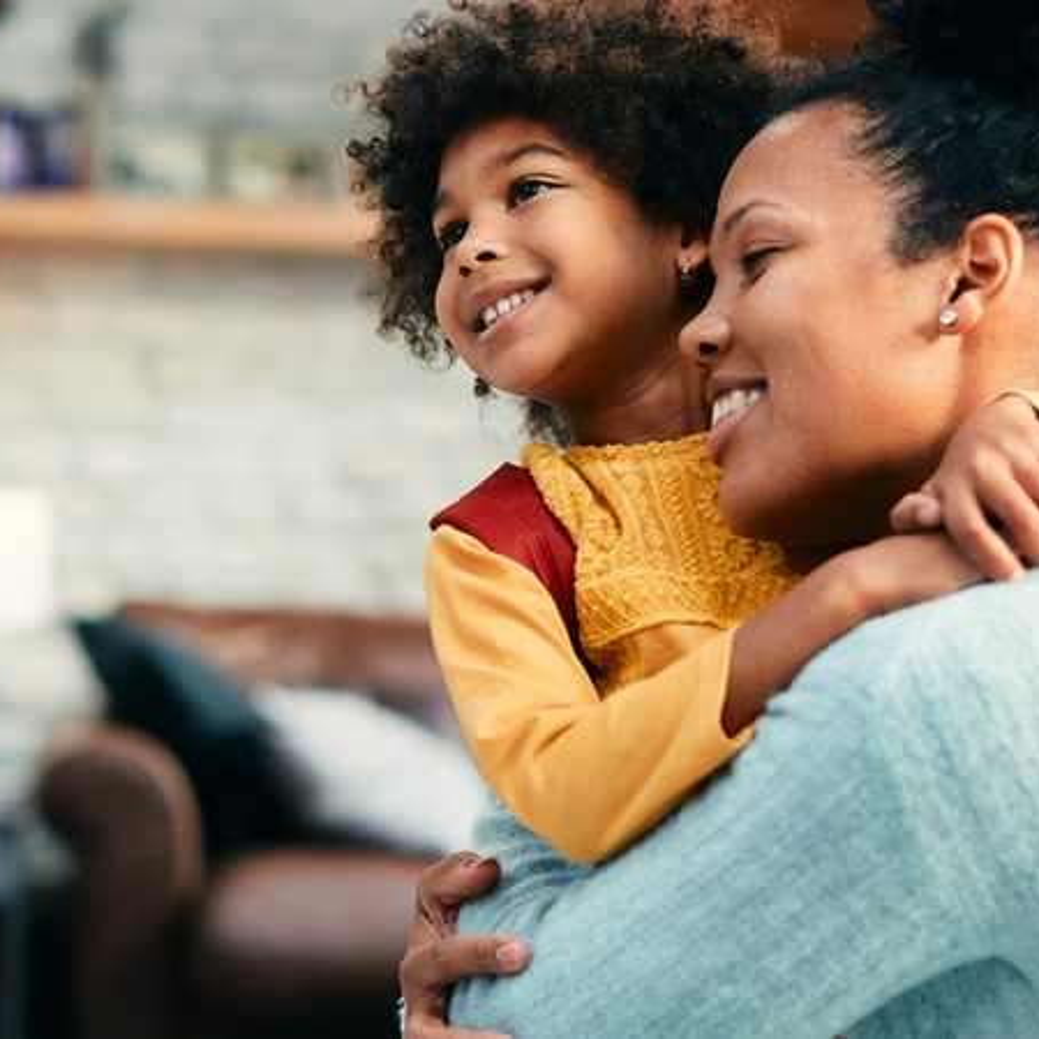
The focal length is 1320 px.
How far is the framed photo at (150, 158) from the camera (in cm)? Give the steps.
Edge pixels: (105, 163), (209, 163)
Real size ~ 34.6 cm
Apparent size = 209 - 105 = 104 px
Distance from the camera = focal length * real size / apparent size = 1320 * 34.6 / 104 = 439.2 cm
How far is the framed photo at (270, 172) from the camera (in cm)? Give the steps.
Edge pixels: (224, 168), (328, 168)
Real size ~ 35.1 cm
Apparent size = 328 - 224 = 104 px
Distance from the camera = focal length * real size / apparent size = 1320 * 35.1 / 104 = 445.5 cm
